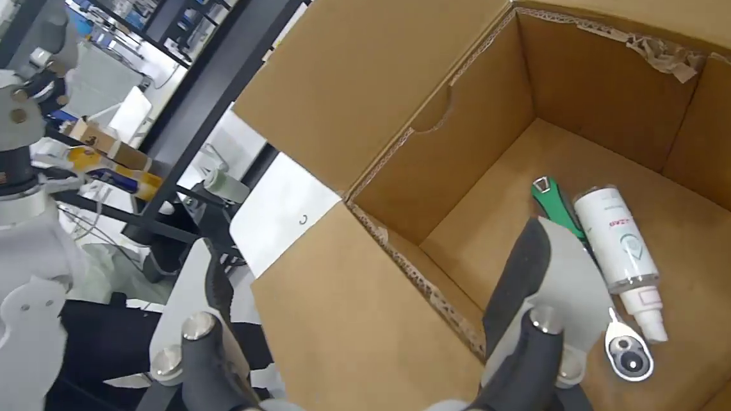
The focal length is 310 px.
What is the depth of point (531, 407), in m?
0.062
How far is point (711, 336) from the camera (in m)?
0.238
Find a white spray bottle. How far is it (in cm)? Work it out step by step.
Position in the image: (618, 244)
Endpoints: (593, 188), (660, 342)
Span in the image = sqrt((660 - 593)^2 + (342 - 188)^2) = 168 px
Physical span: about 13.9 cm
Distance = focal length * physical span / span in the image = 310 * 13.9 / 168 = 25.6 cm
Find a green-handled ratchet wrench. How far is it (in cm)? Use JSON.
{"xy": [557, 201], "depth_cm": 32.2}
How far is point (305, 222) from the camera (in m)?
0.544
